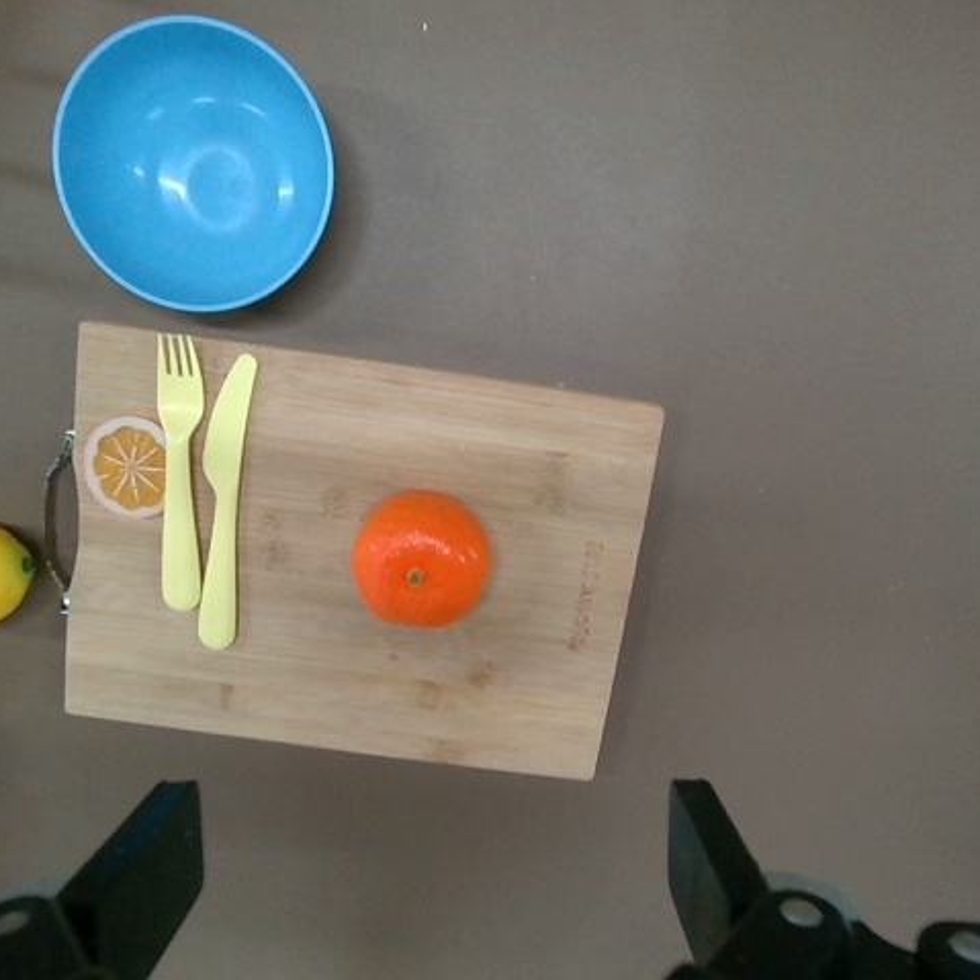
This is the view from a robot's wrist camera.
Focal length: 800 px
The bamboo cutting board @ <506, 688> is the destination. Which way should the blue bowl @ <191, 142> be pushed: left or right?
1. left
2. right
2
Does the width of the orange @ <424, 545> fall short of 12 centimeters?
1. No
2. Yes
2
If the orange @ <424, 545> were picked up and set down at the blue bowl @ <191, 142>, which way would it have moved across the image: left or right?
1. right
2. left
2
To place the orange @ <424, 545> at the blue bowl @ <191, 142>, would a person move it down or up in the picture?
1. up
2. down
1
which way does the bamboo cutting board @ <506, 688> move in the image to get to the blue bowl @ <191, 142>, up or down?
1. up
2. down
1
